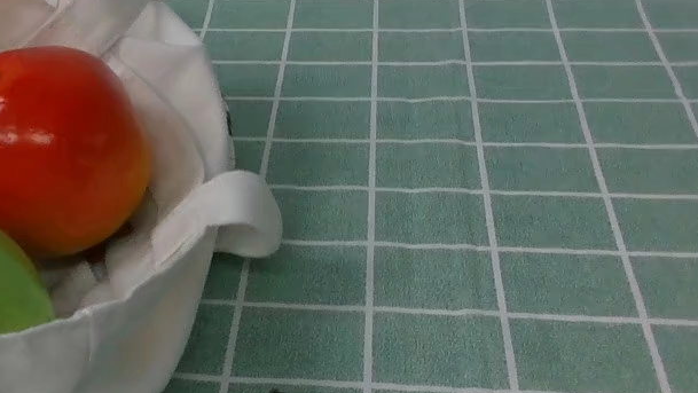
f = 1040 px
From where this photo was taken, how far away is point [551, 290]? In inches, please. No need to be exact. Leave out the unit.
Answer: 15
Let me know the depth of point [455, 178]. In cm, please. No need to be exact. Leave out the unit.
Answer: 42
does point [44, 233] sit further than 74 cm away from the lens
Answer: No.
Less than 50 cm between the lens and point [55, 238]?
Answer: Yes.
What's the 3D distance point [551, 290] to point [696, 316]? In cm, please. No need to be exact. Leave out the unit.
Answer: 5
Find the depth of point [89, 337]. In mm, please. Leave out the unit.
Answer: 256
